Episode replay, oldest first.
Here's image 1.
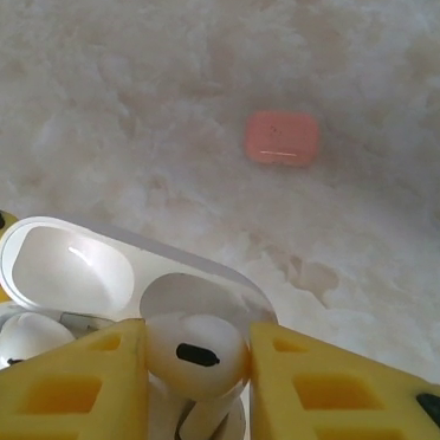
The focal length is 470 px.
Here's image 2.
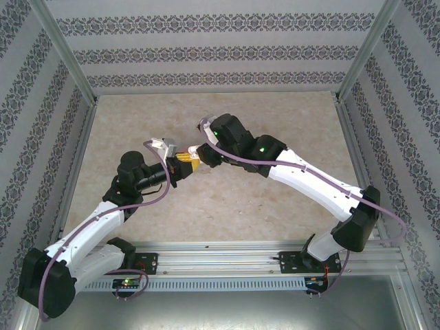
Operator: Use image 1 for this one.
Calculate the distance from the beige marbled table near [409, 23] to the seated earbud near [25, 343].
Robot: My estimate is 17.2 inches.
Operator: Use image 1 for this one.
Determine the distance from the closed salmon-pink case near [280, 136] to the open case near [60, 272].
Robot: The distance is about 11.9 inches.
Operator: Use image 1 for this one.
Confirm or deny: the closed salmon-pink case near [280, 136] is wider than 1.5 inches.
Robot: Yes.
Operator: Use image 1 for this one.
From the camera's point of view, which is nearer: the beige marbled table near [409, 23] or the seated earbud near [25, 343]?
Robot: The seated earbud, by the look of it.
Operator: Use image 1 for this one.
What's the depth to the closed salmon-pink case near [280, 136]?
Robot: The closed salmon-pink case near [280, 136] sits about 14.9 inches away.
